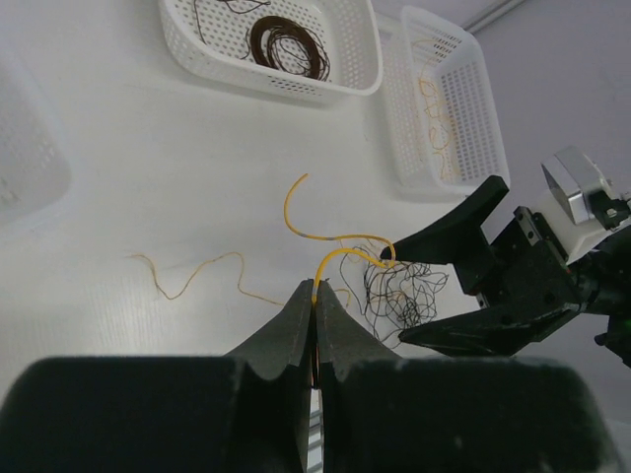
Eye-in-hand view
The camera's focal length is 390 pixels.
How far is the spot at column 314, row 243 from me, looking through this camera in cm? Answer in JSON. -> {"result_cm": 60.0}
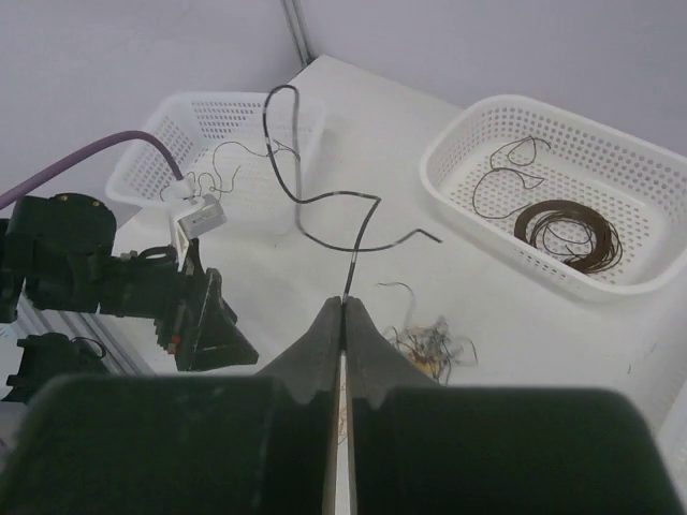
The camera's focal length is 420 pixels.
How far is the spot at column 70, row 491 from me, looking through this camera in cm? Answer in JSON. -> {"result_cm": 2.9}
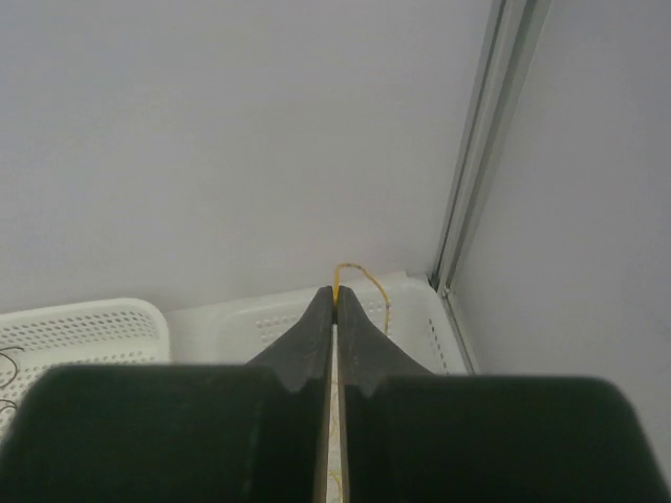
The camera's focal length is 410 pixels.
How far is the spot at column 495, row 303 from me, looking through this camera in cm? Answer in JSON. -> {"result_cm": 47.7}
